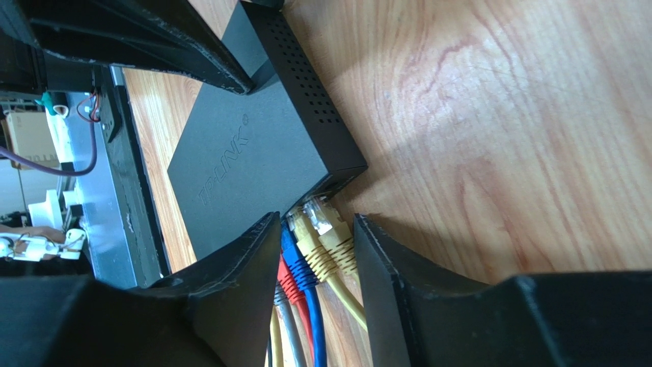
The side of the gripper that the blue plug near (295, 256) is on is the left.
